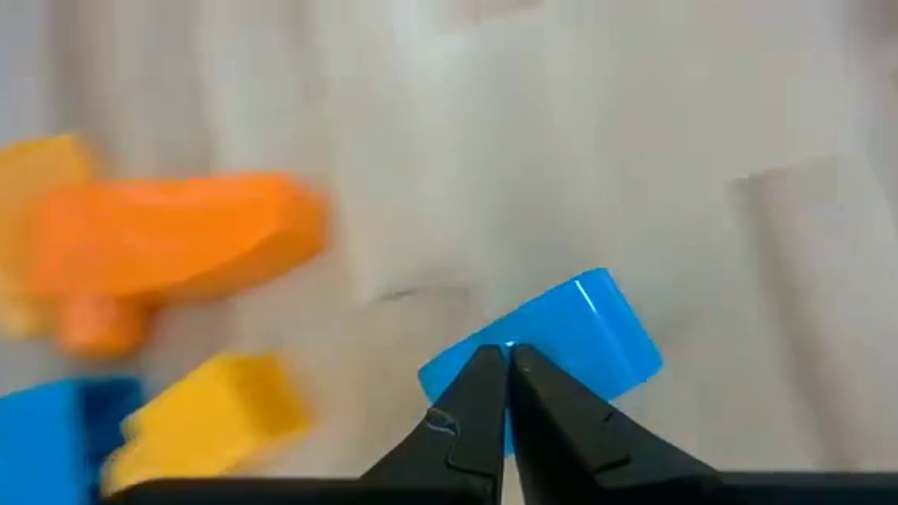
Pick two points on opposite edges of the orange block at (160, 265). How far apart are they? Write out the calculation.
Physical size ≈ 9.1 cm
Edges: (30, 272), (310, 257)
Size in the image = √((310 − 30)² + (272 − 257)²) = 280 px
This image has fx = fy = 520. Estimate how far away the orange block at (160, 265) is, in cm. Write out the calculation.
Distance = focal length × physical size ÷ size in the image = 520 × 9.1 ÷ 280 = 16.9 cm
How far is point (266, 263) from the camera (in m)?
0.180
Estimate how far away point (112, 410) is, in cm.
18.6
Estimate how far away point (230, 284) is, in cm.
18.3
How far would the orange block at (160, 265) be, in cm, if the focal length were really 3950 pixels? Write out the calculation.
Distance = focal length × physical size ÷ size in the image = 3950 × 9.1 ÷ 280 = 128.4 cm
